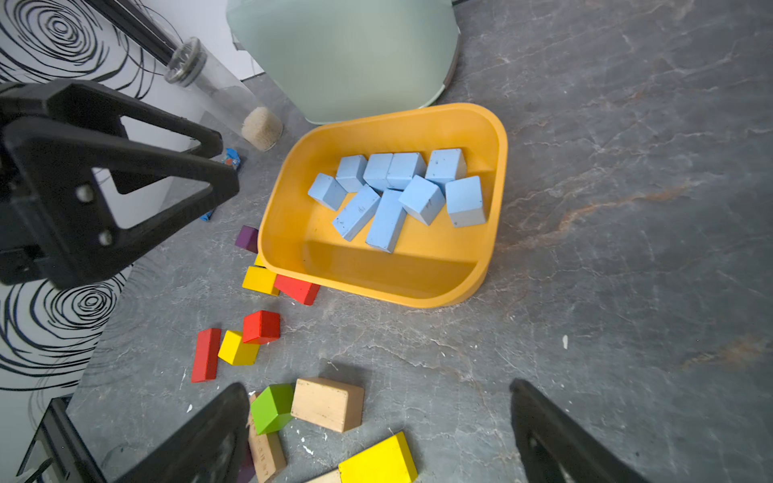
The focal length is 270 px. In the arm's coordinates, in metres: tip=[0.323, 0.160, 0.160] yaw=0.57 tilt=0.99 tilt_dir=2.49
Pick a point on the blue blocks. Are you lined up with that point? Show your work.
Blue blocks: pixel (402, 192)
Spot straight below the gripper: (466, 385)
Gap right in the picture ≈ -0.040 m
Gap up in the picture ≈ 0.171 m
Picture right, in the arm's axes = (cos(yaw), sin(yaw)) = (cos(0.57), sin(0.57)) = (0.842, 0.540)
Picture up, in the arm's axes = (-sin(yaw), cos(yaw)) = (-0.540, 0.842)
Move = gap right · picture right + gap up · picture up = -0.040 · (0.842, 0.540) + 0.171 · (-0.540, 0.842) = (-0.126, 0.122) m
Target = tip + move = (0.323, 0.160) + (-0.126, 0.122) = (0.197, 0.282) m
Length of the move = √((-0.126)² + 0.122²) = 0.175 m
Lined up (within 0.02 m)? 0.175 ≥ 0.02, so no
